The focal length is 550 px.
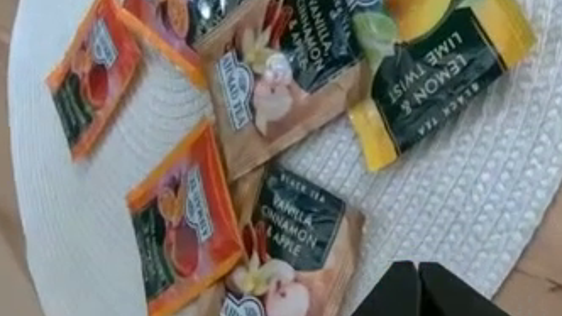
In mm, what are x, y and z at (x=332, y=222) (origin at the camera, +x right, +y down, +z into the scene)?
(18, 22, 183)

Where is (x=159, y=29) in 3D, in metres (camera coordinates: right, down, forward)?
(-0.054, -0.059, 0.268)

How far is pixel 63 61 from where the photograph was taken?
334mm

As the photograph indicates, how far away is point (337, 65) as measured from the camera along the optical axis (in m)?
0.187

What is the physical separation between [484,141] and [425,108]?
2.1cm

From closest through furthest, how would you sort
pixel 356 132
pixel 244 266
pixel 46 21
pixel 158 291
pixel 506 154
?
pixel 506 154 < pixel 356 132 < pixel 244 266 < pixel 158 291 < pixel 46 21

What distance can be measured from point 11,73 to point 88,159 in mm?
121

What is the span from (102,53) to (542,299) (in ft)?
0.808

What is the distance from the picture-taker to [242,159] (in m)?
0.216

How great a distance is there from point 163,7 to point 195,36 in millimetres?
30

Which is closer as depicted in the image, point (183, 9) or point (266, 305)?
point (266, 305)

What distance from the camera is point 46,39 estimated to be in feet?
1.190

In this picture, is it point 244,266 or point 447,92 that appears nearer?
point 447,92

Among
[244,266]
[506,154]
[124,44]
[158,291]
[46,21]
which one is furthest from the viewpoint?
[46,21]

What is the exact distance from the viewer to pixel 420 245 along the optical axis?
0.160 metres

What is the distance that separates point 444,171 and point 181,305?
135 millimetres

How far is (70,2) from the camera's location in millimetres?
347

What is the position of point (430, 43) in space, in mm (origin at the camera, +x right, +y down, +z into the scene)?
(45, -34, 160)

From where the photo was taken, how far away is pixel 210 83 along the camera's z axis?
235 mm

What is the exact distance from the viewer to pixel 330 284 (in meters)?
0.180

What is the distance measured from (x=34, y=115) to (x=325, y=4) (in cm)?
23.7

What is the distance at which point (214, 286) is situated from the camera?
0.221m
